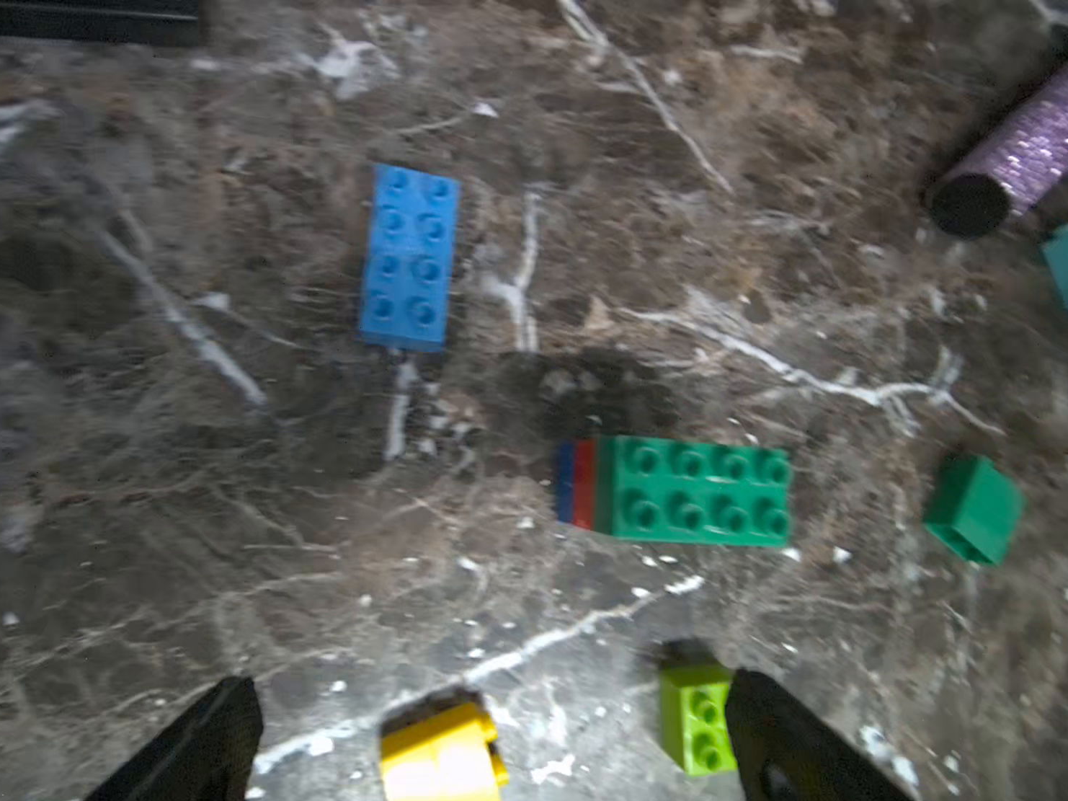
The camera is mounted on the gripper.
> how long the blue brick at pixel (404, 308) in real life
Best guess, 6.6 cm.
